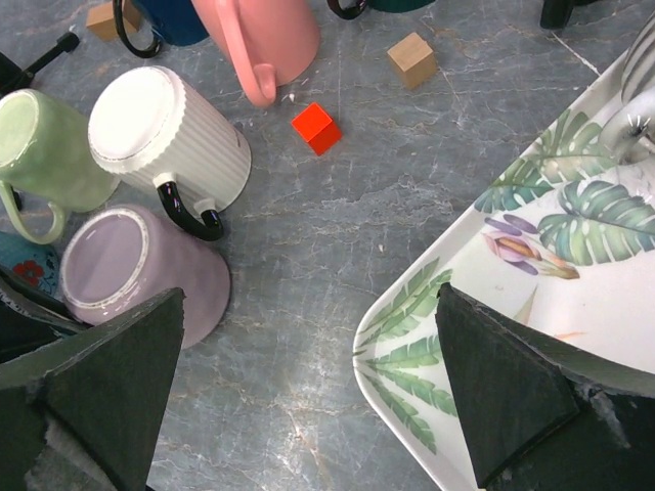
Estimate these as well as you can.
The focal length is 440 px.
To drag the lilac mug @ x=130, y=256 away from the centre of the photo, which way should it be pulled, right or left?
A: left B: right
A
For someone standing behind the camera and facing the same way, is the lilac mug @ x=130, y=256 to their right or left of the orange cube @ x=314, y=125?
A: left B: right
A
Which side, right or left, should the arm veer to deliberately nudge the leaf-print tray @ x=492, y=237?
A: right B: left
A
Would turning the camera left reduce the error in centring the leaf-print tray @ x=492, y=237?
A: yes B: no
B
